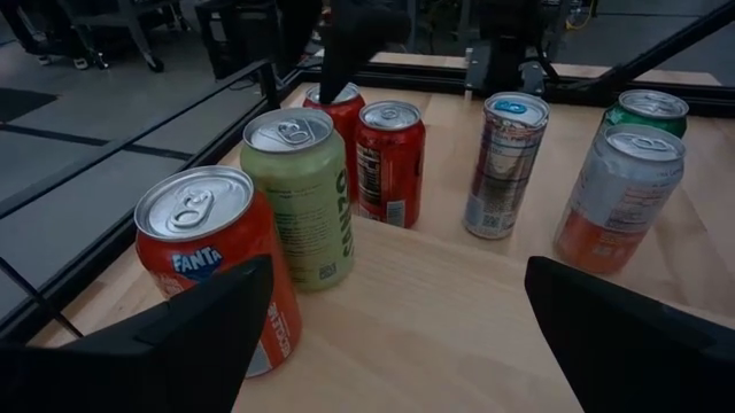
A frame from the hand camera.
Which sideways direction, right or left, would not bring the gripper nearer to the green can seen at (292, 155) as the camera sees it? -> Right
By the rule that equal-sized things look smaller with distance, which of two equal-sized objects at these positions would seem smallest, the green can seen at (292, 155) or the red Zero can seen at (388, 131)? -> The red Zero can
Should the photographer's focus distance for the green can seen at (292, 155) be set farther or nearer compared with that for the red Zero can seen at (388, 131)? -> Nearer
